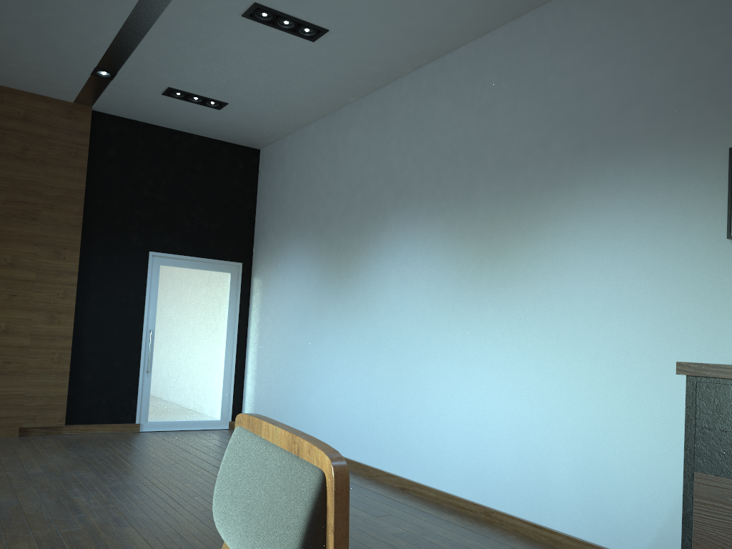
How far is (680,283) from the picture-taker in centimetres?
352

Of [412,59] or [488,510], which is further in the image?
[412,59]

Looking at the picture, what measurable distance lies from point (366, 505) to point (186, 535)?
4.76ft

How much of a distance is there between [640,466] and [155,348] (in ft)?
19.1

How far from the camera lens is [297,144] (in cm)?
759

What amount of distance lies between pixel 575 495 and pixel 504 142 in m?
2.54

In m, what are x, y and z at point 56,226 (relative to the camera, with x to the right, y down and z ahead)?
(-3.42, -0.85, 7.00)

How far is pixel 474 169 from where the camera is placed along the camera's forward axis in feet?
16.4

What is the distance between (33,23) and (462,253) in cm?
403

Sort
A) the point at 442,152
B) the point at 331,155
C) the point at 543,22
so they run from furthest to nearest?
the point at 331,155 → the point at 442,152 → the point at 543,22

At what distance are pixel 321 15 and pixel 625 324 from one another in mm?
3194

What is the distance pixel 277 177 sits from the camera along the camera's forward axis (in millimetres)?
7971

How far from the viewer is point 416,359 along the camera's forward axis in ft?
17.7

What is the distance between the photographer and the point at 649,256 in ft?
12.1

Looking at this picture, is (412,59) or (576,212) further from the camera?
(412,59)

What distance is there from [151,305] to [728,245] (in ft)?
20.5

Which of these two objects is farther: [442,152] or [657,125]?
[442,152]

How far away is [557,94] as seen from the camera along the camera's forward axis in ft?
14.3

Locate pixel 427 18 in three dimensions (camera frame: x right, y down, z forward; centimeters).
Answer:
(47, -217, 481)

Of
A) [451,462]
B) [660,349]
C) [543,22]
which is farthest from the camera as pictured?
[451,462]

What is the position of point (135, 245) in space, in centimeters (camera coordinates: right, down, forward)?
(-275, -70, 756)

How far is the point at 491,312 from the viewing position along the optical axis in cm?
471

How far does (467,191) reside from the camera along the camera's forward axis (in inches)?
198
